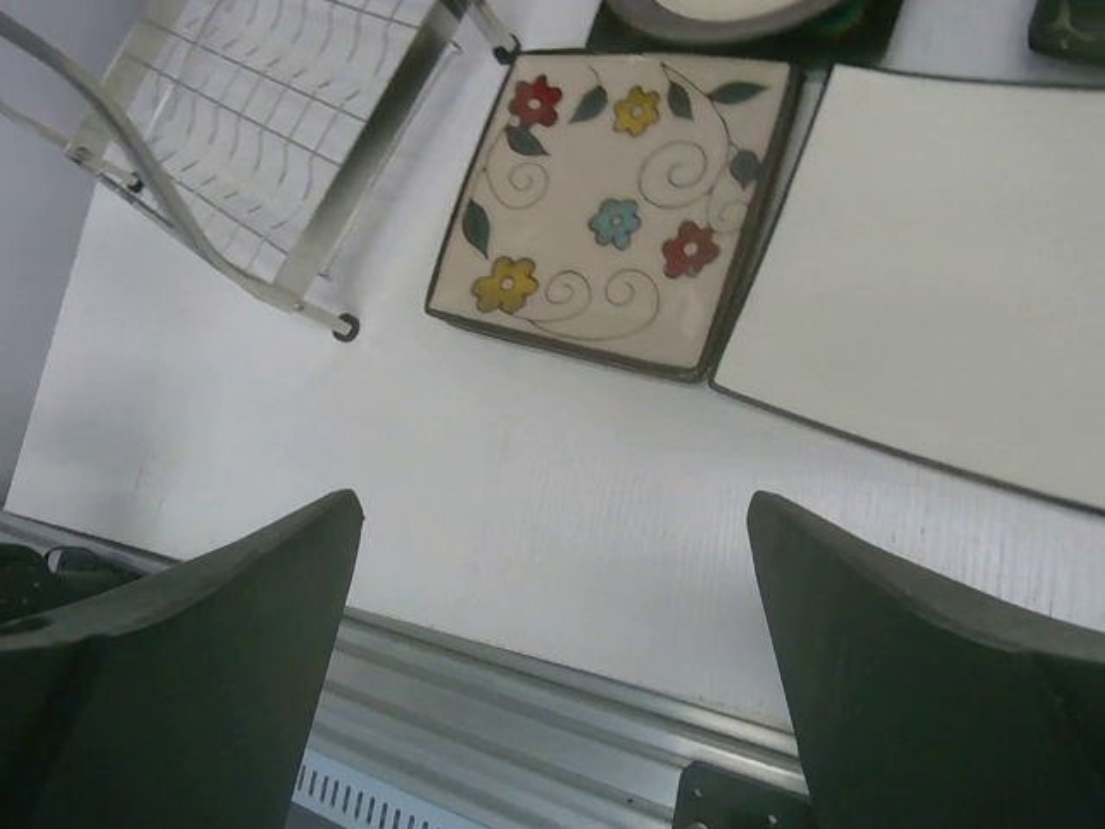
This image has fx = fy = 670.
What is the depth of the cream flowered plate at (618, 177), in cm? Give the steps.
Physical size ≈ 21.0 cm
Edge pixels: (565, 351), (653, 56)
Size in pixels = √((653 - 565)² + (351 - 56)²) = 308 px
Depth = focal length · physical size / size in pixels = 670 · 21.0 / 308 = 45.7 cm
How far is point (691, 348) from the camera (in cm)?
39.8
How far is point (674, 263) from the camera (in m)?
0.421
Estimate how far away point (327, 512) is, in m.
0.129
